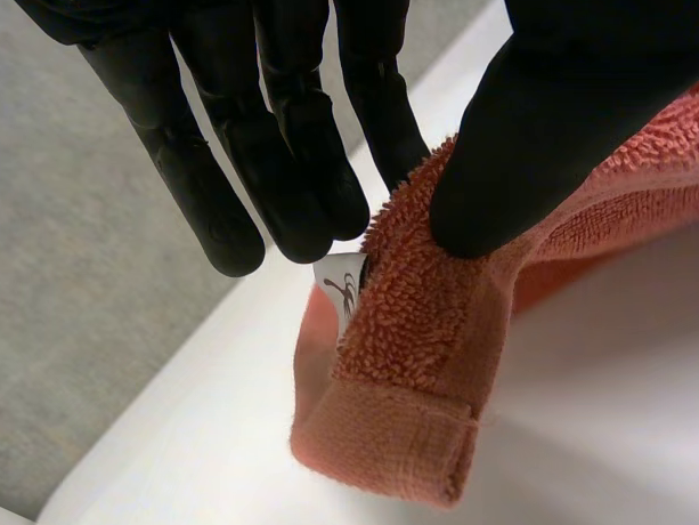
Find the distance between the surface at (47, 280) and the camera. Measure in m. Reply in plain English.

The camera is 0.567 m from the surface at (47, 280).

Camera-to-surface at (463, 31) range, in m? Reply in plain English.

I'd say 0.857 m.

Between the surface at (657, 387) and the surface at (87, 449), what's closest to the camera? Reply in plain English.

The surface at (657, 387) is in front.

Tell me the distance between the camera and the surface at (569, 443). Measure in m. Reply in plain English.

It's roughly 0.185 m from the lens.

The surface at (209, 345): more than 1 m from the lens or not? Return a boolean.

False

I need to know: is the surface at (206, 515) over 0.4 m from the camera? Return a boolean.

False

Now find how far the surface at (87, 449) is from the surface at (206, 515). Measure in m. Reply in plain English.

About 0.392 m.

